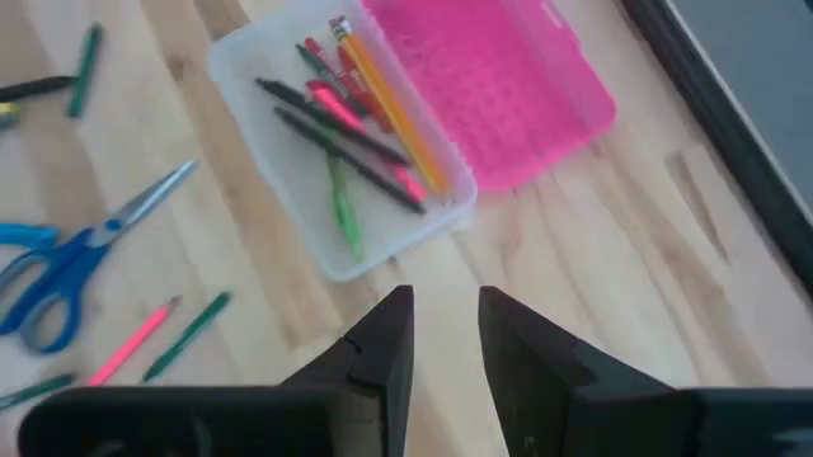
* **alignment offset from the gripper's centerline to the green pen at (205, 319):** 16.9 cm to the left, then 12.0 cm down
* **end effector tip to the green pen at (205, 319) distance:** 27.4 cm
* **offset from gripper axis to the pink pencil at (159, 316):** 20.3 cm to the left, then 11.6 cm down
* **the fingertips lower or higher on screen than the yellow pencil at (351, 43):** lower
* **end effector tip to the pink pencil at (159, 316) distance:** 29.4 cm
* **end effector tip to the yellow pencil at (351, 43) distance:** 30.9 cm
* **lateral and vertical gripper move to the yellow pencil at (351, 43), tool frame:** 6.0 cm to the left, then 8.4 cm up
